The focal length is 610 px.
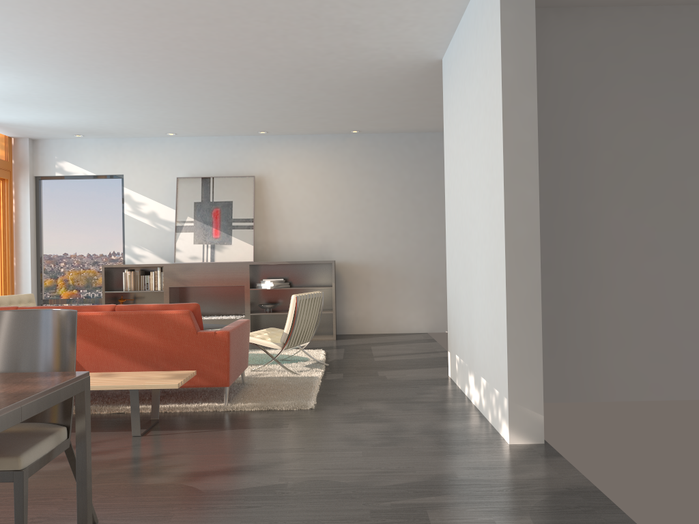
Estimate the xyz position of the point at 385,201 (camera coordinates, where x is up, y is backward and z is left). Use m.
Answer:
(0.87, -9.51, -0.56)

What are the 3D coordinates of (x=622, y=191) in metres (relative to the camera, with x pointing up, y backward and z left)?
(0.52, -4.82, -2.18)

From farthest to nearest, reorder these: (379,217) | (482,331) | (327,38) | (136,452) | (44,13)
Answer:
(379,217) → (327,38) → (44,13) → (482,331) → (136,452)

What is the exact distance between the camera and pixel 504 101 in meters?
3.77

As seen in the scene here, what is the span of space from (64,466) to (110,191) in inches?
268

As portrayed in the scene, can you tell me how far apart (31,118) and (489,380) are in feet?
23.2

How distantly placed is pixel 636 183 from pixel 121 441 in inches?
168

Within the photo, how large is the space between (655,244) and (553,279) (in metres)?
0.86

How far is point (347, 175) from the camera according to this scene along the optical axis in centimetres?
951

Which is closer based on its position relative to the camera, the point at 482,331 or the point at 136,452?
the point at 136,452

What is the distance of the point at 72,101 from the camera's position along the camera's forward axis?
7.31 m

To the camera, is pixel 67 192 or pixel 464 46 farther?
pixel 67 192

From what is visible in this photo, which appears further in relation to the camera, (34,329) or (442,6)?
(442,6)

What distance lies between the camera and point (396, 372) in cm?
624

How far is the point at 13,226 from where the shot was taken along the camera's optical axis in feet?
30.5

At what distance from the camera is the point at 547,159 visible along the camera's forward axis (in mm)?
4818

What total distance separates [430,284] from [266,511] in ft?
22.7

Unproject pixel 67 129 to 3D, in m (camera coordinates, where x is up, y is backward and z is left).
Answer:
(1.85, -8.81, 4.11)

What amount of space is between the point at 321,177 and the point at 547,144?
5110 millimetres

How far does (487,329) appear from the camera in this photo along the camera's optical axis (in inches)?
169

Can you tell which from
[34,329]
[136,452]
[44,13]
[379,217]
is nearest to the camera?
[34,329]

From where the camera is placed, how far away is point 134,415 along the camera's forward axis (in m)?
4.07

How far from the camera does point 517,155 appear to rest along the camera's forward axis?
12.4 ft
